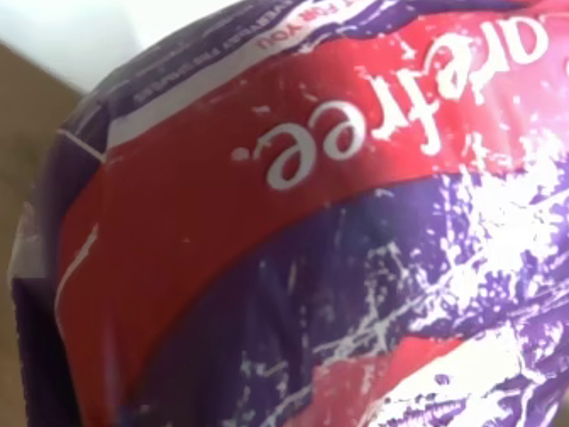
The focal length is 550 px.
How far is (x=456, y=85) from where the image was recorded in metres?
0.077

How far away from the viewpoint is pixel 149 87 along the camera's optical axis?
0.264 ft

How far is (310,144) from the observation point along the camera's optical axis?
0.071 meters

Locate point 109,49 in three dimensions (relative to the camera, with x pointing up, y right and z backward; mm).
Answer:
(157, -169, -517)

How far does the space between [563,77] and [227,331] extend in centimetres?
5.9

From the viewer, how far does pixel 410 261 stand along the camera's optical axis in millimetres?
69

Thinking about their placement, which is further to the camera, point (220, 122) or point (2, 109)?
point (2, 109)

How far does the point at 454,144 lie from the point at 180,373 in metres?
0.045

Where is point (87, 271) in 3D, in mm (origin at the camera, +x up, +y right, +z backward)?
(-8, -26, -71)

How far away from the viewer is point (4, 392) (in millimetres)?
394

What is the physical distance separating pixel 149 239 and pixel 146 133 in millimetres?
16

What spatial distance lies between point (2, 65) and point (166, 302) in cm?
54.0

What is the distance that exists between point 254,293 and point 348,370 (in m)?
0.014

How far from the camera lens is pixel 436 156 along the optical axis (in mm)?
73

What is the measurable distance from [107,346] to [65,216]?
0.021 metres

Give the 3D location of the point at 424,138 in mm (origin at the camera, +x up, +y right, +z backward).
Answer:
(10, 18, -73)

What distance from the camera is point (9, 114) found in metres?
0.496

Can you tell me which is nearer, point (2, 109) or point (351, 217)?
point (351, 217)

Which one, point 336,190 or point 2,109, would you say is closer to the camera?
point 336,190

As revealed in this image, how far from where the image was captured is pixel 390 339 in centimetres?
6.8

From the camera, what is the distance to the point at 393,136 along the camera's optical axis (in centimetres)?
7.2
